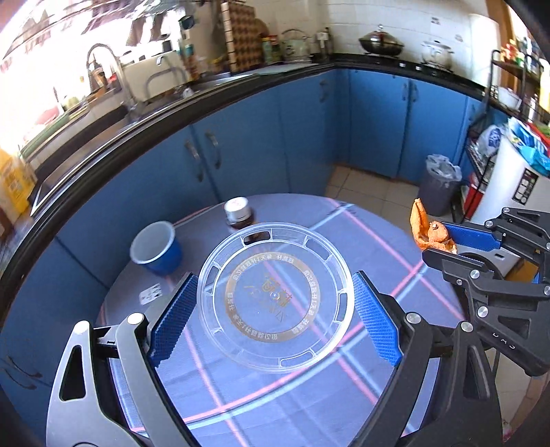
Question: Find the depth of the grey lined bin seen at column 439, row 189.
Answer: 36.0 inches.

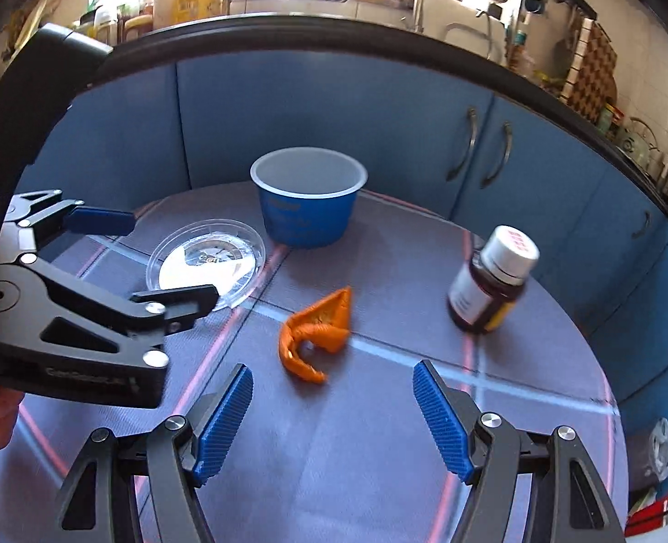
Question: Find the depth of the spot at column 262, row 141.
Answer: 11.3 inches.

